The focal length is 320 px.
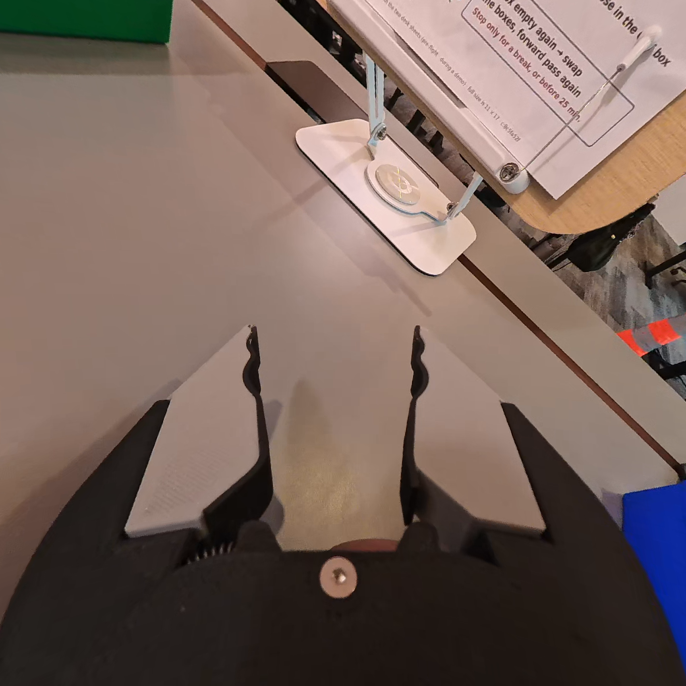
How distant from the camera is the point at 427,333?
12.7 centimetres

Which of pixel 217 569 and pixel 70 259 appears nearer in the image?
pixel 217 569

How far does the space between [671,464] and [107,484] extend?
582 millimetres

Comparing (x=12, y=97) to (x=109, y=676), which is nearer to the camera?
(x=109, y=676)

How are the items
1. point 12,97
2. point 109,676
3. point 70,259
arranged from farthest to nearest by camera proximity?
point 12,97 → point 70,259 → point 109,676

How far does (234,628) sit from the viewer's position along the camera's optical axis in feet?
0.138

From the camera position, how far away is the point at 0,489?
5.25 inches

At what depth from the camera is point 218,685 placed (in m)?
0.037

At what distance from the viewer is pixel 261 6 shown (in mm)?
482

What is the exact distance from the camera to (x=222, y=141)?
0.308 meters

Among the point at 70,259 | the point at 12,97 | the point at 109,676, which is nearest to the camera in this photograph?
the point at 109,676

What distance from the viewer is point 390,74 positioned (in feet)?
0.869

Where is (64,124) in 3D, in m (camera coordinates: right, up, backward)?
(-0.204, 0.159, -0.238)

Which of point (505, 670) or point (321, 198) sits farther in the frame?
point (321, 198)

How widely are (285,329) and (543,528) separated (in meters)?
0.203

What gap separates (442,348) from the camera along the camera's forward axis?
0.116 metres

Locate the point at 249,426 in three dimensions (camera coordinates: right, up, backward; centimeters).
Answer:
(-2.4, -2.2, -8.0)

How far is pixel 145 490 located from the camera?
6.4cm

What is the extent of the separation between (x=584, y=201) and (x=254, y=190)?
0.262 m

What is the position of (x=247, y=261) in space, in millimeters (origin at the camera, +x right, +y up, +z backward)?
(-76, 64, -254)

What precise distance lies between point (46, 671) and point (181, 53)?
47.6cm

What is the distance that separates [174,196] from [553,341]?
444 millimetres

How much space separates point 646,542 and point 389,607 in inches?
14.51
